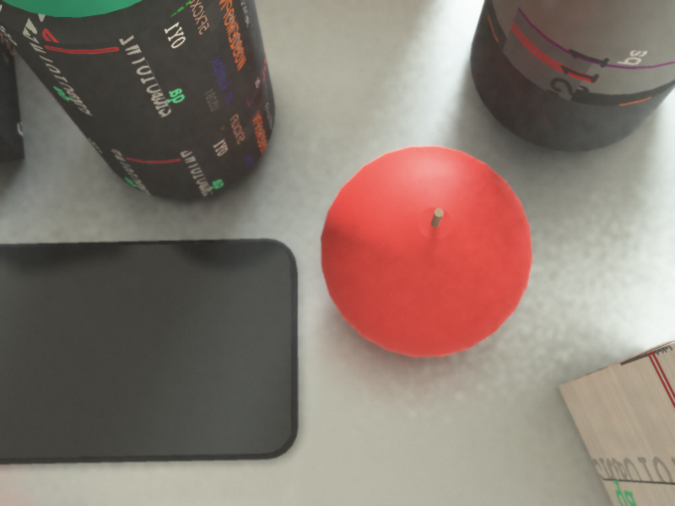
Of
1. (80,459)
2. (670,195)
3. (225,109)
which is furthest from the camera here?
(670,195)

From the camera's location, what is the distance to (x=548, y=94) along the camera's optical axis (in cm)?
26.5

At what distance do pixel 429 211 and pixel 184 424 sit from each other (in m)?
0.112

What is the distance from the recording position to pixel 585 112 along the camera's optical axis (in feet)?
0.878

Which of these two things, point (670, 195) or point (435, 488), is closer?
point (435, 488)

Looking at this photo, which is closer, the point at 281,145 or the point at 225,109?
the point at 225,109

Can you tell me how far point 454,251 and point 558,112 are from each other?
0.079 metres

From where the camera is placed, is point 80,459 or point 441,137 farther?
point 441,137

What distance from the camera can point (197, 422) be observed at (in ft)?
0.879

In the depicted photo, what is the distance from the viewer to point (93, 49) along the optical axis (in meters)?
0.186

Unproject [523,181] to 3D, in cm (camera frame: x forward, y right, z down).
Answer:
(29.7, 7.0, -2.7)

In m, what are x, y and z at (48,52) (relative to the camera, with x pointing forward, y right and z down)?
(0.190, -0.070, -0.048)

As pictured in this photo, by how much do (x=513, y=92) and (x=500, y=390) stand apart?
10.5cm

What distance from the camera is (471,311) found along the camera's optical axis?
0.231 meters

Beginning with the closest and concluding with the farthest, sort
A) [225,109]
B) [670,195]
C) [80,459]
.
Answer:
1. [225,109]
2. [80,459]
3. [670,195]

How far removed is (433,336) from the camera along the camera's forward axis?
236 millimetres

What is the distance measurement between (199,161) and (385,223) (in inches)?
2.79

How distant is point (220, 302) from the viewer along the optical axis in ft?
0.914

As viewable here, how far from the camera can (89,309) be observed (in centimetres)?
27.9

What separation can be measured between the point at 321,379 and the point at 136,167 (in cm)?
9.7

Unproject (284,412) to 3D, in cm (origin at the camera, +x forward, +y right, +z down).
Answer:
(26.8, -1.8, 5.4)

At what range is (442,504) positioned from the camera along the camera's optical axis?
268 mm

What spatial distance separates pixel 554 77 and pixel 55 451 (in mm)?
206
